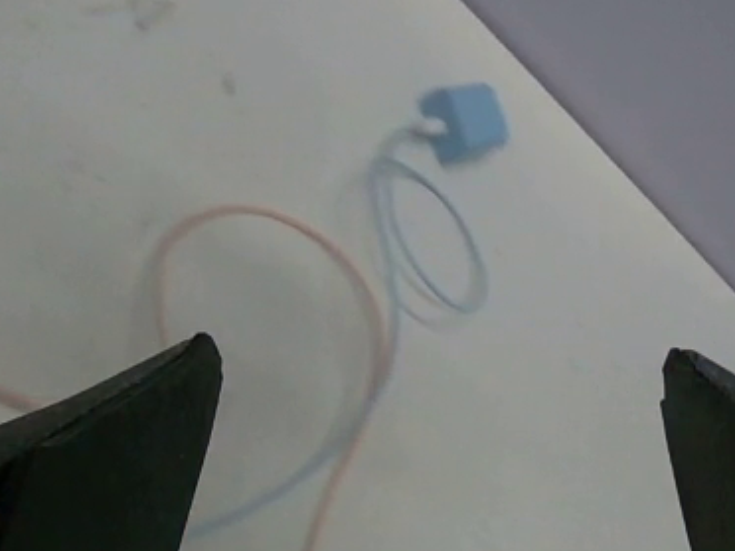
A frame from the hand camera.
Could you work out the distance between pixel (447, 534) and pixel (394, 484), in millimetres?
Best guess: 44 millimetres.
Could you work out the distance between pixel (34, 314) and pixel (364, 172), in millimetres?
Best guess: 185 millimetres.
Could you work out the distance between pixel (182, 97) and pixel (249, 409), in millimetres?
Best guess: 151 millimetres.
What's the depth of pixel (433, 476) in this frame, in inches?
Its depth is about 16.5 inches.
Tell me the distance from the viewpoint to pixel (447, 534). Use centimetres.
I'd estimate 41.6 centimetres.
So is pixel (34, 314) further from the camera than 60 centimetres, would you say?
No
